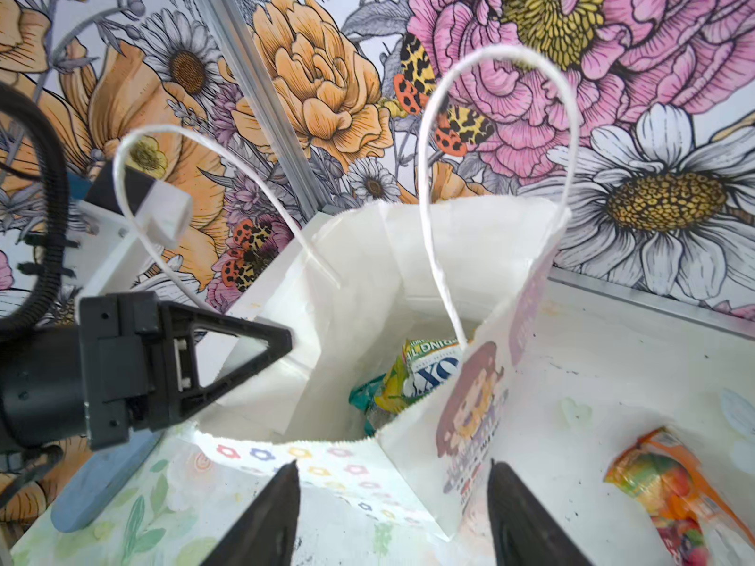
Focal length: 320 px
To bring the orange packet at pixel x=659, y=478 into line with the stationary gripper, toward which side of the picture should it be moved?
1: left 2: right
1: left
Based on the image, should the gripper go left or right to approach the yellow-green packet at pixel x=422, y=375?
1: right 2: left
1: right
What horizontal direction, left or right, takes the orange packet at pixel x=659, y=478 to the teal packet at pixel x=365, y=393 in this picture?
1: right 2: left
2: left
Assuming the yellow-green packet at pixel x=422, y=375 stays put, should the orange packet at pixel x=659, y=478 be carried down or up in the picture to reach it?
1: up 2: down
1: up
